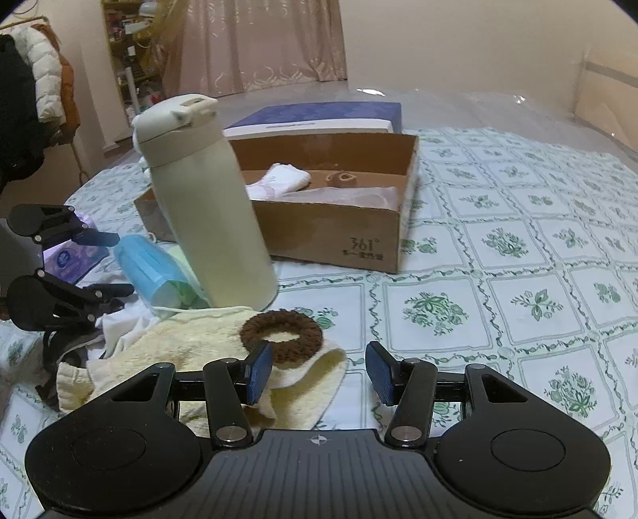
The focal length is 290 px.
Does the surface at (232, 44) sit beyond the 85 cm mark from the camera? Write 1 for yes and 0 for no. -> 1
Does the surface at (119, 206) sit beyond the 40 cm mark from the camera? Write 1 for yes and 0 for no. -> 1
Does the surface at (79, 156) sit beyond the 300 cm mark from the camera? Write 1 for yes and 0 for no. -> 0
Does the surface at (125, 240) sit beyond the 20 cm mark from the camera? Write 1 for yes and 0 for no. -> 1
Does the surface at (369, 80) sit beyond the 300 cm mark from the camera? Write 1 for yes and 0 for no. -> 0
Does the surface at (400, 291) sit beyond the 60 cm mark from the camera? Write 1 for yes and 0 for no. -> 0
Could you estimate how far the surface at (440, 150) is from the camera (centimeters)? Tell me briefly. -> Along the camera's viewing axis, the surface at (440, 150) is 47.4 cm out.
